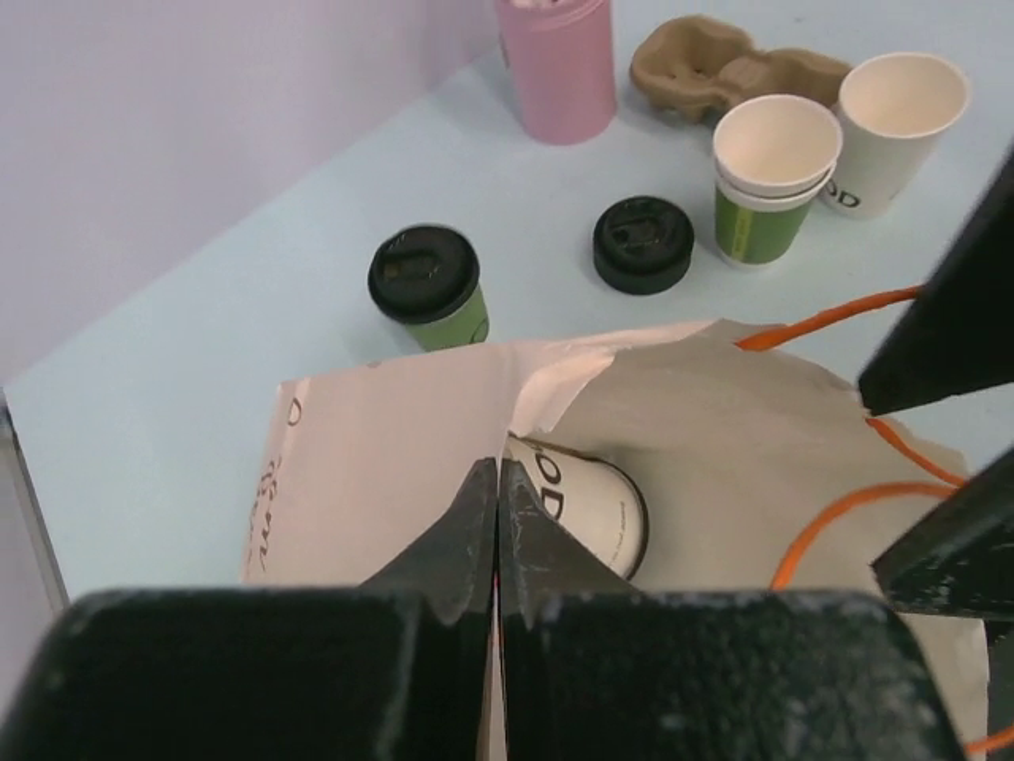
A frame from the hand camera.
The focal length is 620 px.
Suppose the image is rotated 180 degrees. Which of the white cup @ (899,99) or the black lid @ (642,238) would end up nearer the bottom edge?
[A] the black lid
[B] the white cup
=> [B]
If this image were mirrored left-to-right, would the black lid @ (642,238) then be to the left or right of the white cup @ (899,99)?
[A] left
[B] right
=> [B]
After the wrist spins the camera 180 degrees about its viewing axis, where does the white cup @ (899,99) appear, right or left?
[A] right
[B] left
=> [B]
